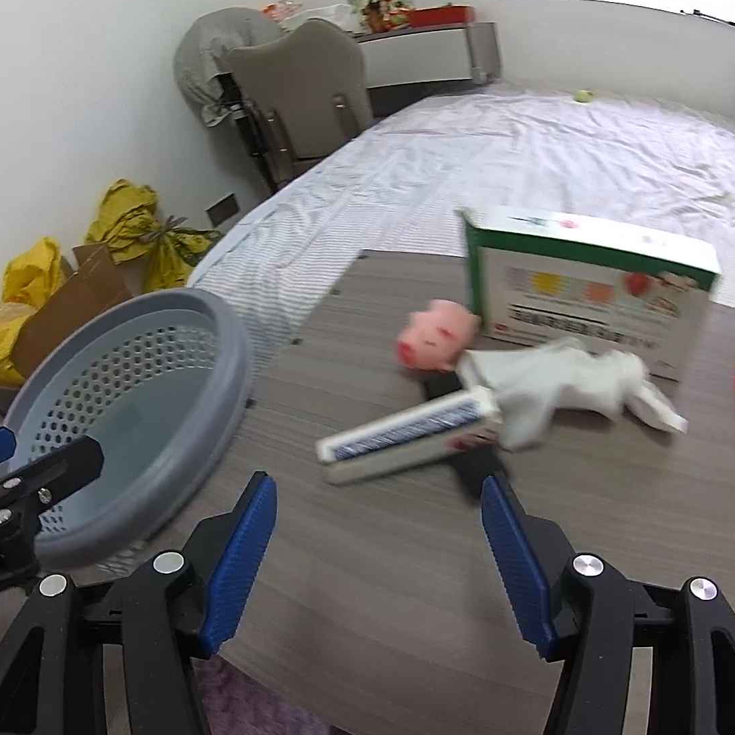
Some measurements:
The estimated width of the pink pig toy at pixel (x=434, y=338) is 3.3 centimetres.
